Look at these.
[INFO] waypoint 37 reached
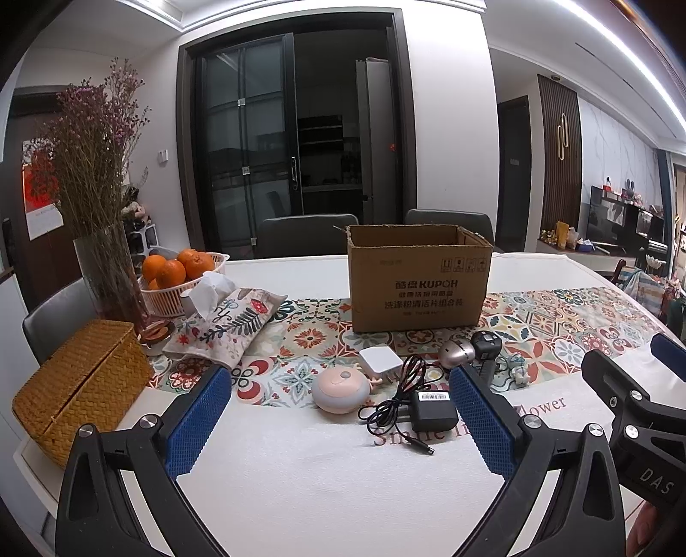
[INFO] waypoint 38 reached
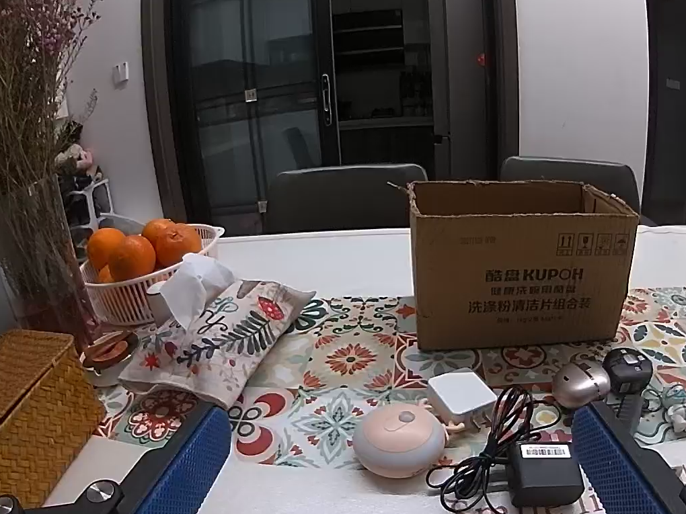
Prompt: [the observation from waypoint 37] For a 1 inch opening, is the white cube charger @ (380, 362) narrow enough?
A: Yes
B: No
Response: B

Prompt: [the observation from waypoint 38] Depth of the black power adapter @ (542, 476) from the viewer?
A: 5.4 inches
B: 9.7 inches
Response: B

